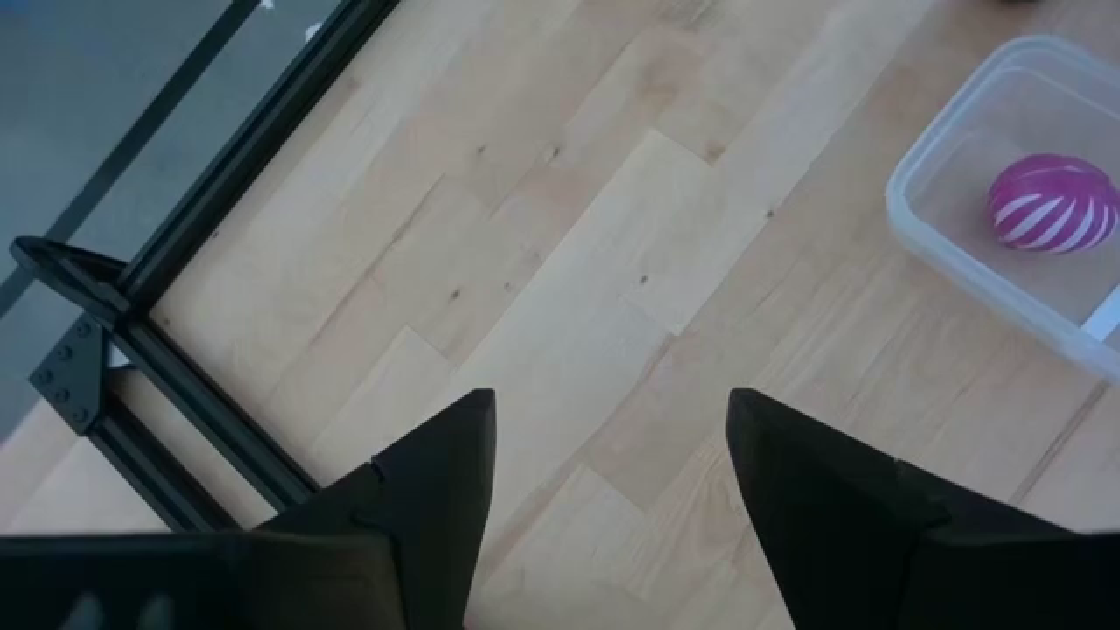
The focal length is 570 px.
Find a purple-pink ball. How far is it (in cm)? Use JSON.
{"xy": [1052, 195], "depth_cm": 26.8}
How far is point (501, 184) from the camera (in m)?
0.37
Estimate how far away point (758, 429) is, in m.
0.09
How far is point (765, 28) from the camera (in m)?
0.35
